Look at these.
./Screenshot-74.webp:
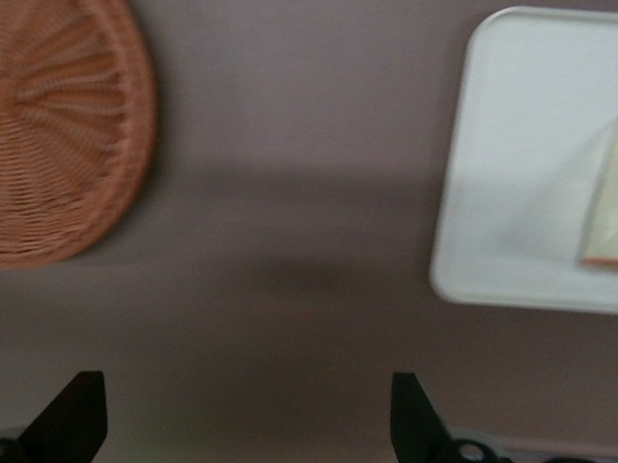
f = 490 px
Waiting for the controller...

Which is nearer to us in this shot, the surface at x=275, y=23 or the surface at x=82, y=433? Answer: Between the surface at x=82, y=433 and the surface at x=275, y=23, the nearer to the camera turns out to be the surface at x=82, y=433.
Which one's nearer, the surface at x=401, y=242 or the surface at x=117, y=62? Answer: Between the surface at x=401, y=242 and the surface at x=117, y=62, the one that comes first in depth is the surface at x=117, y=62.
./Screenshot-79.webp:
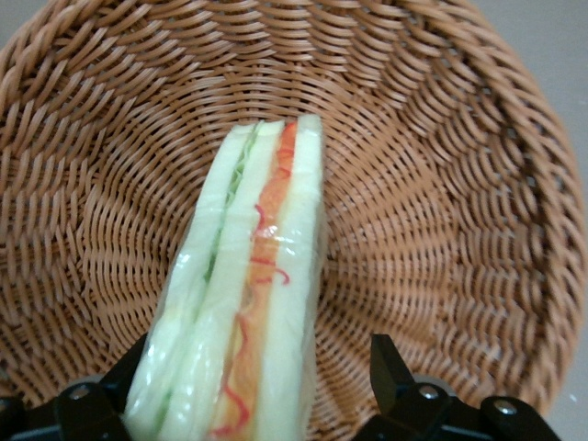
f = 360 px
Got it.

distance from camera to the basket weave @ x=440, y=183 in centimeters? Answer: From where the picture was taken, the basket weave @ x=440, y=183 is about 19.1 cm away.
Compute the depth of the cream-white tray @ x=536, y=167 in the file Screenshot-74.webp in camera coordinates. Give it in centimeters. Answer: Relative to the camera, the cream-white tray @ x=536, y=167 in the file Screenshot-74.webp sits at a depth of 44.8 cm.
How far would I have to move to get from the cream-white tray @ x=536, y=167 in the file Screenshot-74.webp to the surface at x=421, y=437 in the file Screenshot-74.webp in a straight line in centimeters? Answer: The distance separating the cream-white tray @ x=536, y=167 in the file Screenshot-74.webp and the surface at x=421, y=437 in the file Screenshot-74.webp is roughly 39.3 cm.
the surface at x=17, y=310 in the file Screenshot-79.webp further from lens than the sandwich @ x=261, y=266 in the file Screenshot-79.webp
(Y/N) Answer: Y
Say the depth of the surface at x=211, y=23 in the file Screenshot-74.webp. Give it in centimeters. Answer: From the lens, the surface at x=211, y=23 in the file Screenshot-74.webp is about 40.4 cm away.
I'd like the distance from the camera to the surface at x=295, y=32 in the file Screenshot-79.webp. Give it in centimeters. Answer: The depth of the surface at x=295, y=32 in the file Screenshot-79.webp is 17.0 cm.
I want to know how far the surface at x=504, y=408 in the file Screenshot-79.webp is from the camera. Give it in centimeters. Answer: The surface at x=504, y=408 in the file Screenshot-79.webp sits 9.4 cm from the camera.
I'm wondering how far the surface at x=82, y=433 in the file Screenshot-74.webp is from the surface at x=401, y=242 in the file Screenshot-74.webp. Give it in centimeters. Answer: The distance of the surface at x=401, y=242 in the file Screenshot-74.webp from the surface at x=82, y=433 in the file Screenshot-74.webp is about 37.5 cm.
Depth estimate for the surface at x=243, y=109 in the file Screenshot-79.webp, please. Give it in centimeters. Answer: The surface at x=243, y=109 in the file Screenshot-79.webp sits 19.3 cm from the camera.
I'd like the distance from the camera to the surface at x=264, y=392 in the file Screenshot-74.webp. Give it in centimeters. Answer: From the lens, the surface at x=264, y=392 in the file Screenshot-74.webp is about 52.4 cm away.
